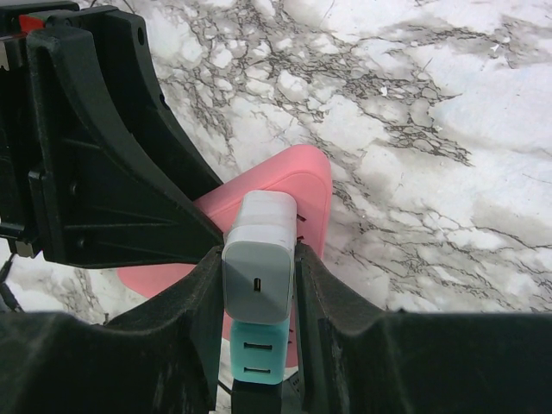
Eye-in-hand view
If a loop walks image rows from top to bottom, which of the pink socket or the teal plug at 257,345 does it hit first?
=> the pink socket
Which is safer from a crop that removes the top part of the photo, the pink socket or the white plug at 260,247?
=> the white plug
